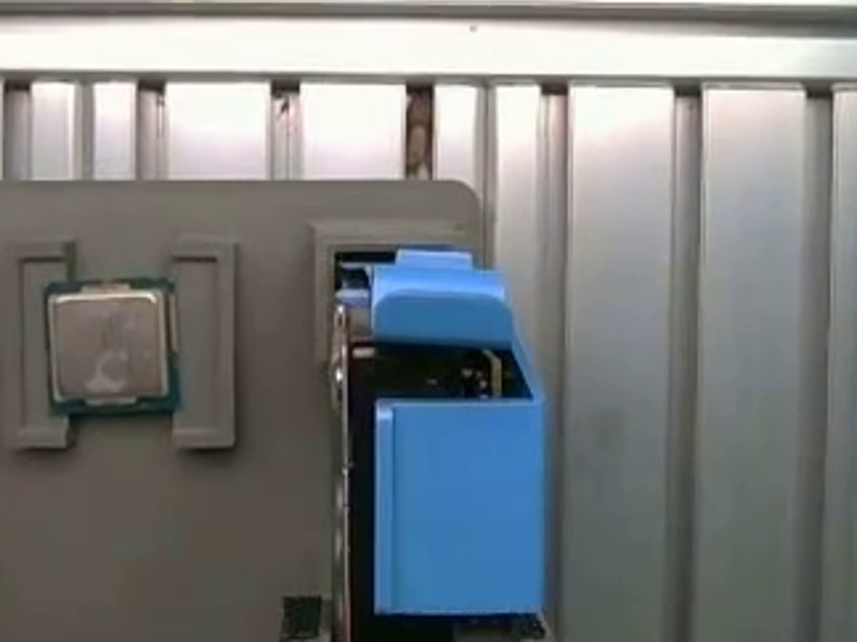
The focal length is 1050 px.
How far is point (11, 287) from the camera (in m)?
0.296
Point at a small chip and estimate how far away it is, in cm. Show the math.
Position in the image: (112, 362)
Endpoints: (109, 282), (113, 409)
Size in the image = sqrt((113 - 109)**2 + (409 - 282)**2) = 127 px
Actual size ~ 3.6 cm
Distance from the camera = focal length * actual size / size in the image = 1050 * 3.6 / 127 = 29.8 cm
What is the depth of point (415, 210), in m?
0.304
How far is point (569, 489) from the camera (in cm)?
31.5
